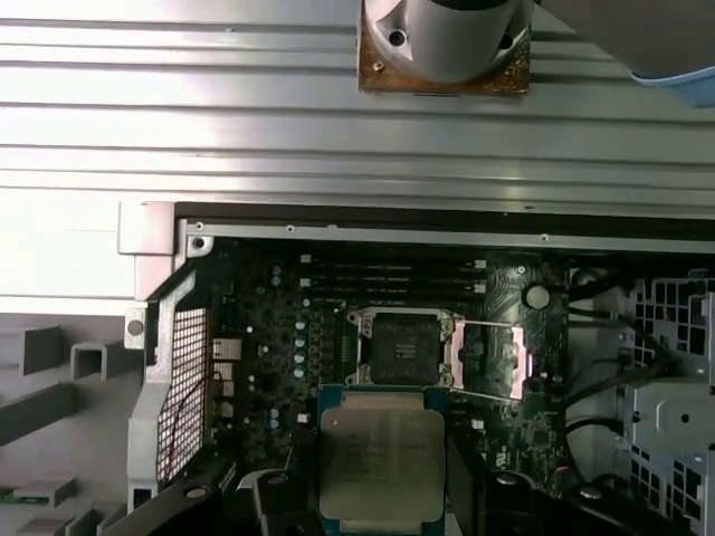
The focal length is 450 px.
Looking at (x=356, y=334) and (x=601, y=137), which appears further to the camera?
(x=601, y=137)

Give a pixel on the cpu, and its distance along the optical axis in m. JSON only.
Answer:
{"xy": [382, 463], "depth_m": 0.149}

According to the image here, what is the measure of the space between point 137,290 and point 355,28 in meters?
0.320

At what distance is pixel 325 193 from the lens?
0.413m

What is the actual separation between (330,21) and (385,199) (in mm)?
178

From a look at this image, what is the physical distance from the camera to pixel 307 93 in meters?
0.415

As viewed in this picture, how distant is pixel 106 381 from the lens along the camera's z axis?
40.4 centimetres

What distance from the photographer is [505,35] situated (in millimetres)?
376

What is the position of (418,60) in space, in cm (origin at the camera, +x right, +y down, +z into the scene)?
(5.4, -18.2, 37.9)

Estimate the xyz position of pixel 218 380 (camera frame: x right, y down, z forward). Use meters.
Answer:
(-0.114, 0.090, 0.368)

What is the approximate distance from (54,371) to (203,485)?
0.385 meters

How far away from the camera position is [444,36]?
0.342 meters

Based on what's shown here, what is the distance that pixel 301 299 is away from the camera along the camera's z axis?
0.388 m

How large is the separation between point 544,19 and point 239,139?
0.310 meters

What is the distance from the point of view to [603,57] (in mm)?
415

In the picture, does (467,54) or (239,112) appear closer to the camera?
(467,54)

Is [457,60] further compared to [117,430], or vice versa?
[117,430]

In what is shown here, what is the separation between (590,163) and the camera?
41.4cm
